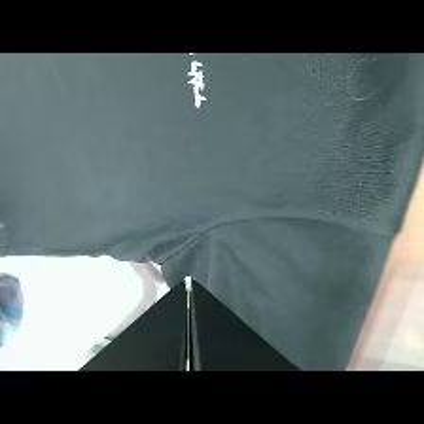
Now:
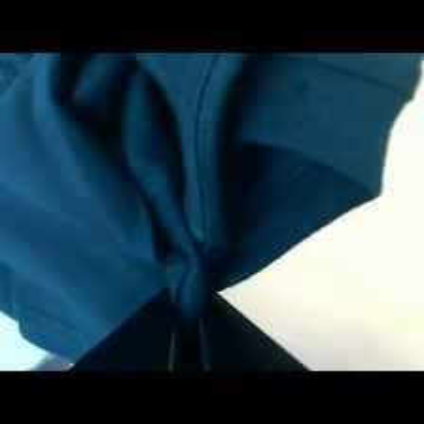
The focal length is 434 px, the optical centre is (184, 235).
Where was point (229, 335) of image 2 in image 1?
on the gripper
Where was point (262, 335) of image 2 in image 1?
on the gripper
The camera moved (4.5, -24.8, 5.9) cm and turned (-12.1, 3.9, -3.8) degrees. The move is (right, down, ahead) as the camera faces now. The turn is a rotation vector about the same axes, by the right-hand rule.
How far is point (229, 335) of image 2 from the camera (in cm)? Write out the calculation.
Match in image 1: it moves with the camera, so can't triangulate
Depth ≈ 11.5 cm
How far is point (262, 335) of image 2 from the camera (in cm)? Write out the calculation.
Match in image 1: it moves with the camera, so can't triangulate
Depth ≈ 11.5 cm
